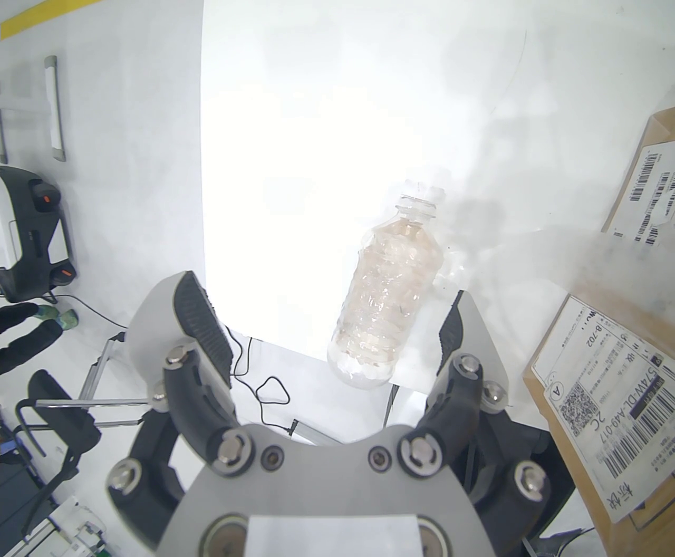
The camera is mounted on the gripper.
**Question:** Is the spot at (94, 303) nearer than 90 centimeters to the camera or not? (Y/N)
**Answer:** N.

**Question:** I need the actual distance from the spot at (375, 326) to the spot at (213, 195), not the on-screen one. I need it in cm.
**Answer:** 23.2 centimeters.

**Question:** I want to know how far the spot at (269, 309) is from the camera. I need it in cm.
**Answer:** 30.9 centimeters.

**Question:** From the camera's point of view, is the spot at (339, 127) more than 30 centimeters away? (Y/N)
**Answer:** N.

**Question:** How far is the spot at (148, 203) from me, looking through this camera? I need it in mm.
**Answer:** 1102 millimeters.

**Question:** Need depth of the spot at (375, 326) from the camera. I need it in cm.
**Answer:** 26.9 centimeters.

